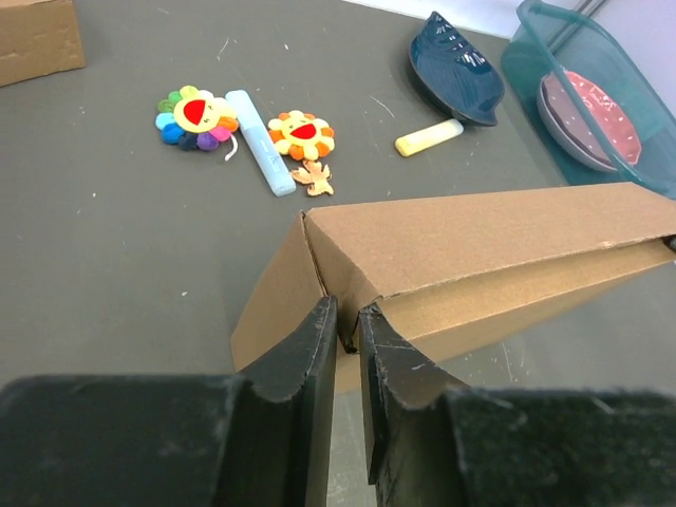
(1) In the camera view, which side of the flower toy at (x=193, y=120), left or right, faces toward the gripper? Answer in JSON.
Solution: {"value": "right"}
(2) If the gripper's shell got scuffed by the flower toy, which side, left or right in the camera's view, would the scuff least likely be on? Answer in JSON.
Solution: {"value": "right"}
